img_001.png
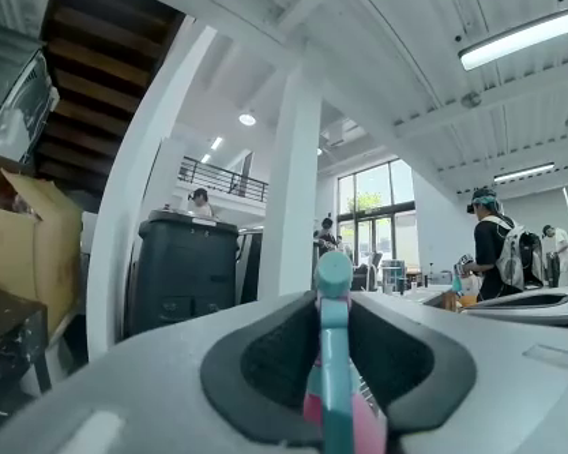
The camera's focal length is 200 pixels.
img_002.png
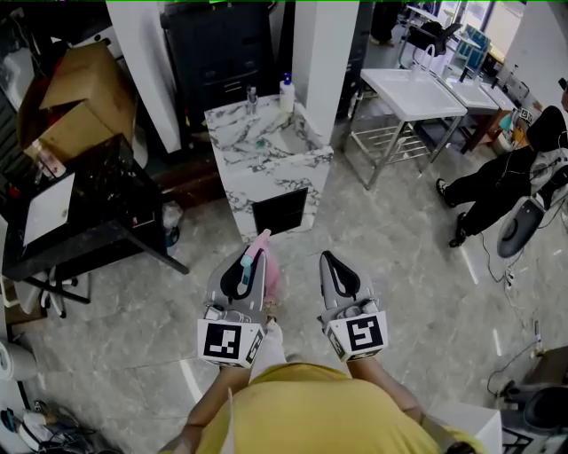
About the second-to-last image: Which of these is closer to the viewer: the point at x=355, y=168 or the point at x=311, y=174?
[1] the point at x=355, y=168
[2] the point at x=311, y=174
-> 2
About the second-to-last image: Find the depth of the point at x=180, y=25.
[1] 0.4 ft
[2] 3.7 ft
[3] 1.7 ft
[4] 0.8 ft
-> 2
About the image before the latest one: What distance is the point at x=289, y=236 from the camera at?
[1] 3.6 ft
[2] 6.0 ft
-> 1
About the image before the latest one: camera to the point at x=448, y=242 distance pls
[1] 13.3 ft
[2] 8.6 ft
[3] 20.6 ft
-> 1
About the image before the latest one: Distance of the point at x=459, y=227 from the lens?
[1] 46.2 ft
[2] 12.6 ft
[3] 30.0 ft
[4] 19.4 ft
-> 2
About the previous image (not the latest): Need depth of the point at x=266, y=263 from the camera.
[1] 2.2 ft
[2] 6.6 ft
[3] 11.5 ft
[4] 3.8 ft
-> 4
